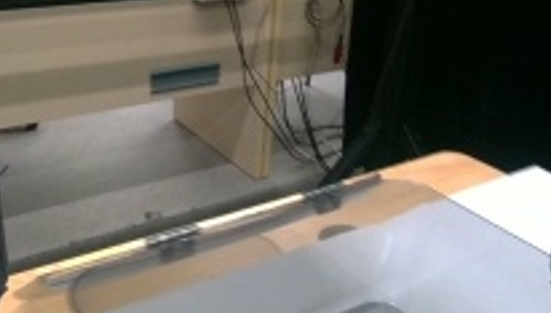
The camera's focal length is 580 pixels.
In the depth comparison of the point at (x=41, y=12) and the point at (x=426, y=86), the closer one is the point at (x=41, y=12).
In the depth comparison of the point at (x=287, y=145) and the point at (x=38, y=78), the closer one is the point at (x=38, y=78).
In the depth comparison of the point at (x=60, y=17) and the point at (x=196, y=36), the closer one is the point at (x=60, y=17).
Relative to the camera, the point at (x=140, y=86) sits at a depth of 1.51 meters.
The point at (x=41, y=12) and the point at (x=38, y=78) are 0.16 meters apart.
